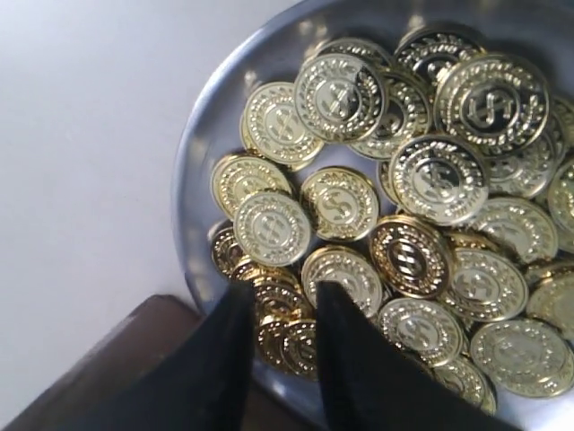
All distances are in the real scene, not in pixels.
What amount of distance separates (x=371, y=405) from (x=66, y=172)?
0.661ft

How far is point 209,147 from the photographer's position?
18.6 cm

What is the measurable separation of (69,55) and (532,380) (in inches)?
9.19

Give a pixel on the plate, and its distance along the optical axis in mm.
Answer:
(186, 206), 197 mm

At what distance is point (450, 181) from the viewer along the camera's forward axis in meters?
0.15

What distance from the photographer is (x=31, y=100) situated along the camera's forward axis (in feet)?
0.70

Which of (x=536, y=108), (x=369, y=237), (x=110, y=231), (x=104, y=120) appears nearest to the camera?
(x=536, y=108)

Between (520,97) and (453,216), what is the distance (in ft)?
0.15

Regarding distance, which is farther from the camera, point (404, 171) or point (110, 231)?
point (110, 231)

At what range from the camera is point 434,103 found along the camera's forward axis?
0.491 feet

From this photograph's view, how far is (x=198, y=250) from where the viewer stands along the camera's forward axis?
0.21m

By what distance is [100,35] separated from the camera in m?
0.19

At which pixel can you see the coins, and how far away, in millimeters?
[439,178], 156 millimeters

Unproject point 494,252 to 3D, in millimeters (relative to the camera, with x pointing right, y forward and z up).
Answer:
(73, 155, -20)

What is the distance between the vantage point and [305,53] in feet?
0.52

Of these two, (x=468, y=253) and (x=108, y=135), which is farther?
(x=108, y=135)

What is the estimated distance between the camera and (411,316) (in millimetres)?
182

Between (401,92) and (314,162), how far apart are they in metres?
0.04

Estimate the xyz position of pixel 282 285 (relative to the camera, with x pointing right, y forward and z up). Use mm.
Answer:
(-1, 197, -40)
